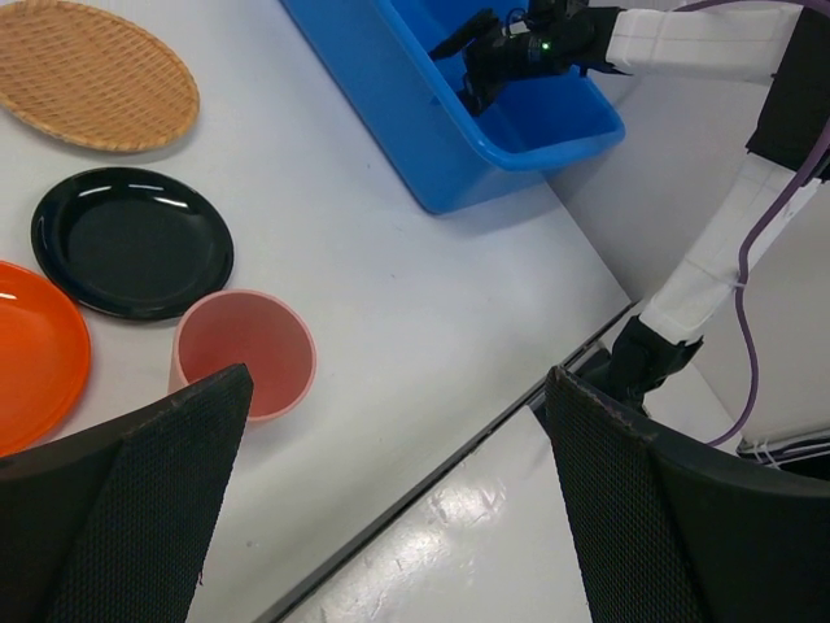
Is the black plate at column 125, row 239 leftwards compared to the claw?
Yes.
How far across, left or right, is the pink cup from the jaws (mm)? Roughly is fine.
112 to the left
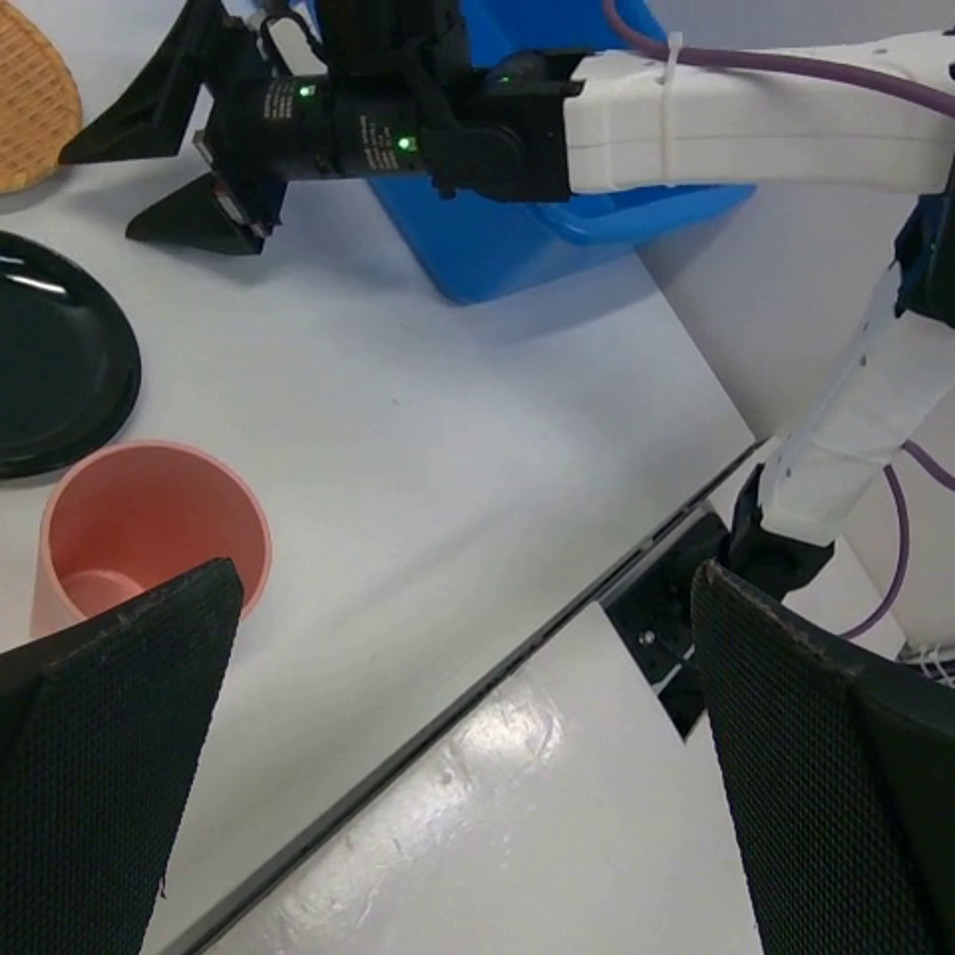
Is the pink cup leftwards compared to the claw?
Yes.
